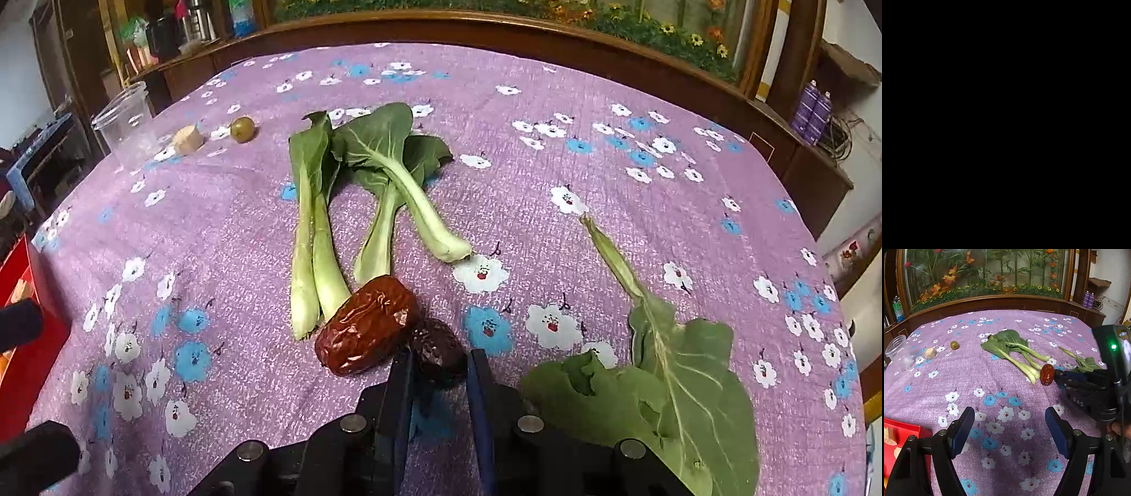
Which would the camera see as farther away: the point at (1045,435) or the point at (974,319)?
the point at (974,319)

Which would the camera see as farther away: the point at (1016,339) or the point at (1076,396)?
the point at (1016,339)

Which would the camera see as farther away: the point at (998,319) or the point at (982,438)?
the point at (998,319)

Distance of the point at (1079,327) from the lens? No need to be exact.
431 mm

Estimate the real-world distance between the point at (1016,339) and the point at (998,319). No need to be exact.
202 mm

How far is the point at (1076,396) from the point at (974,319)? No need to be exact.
461 mm

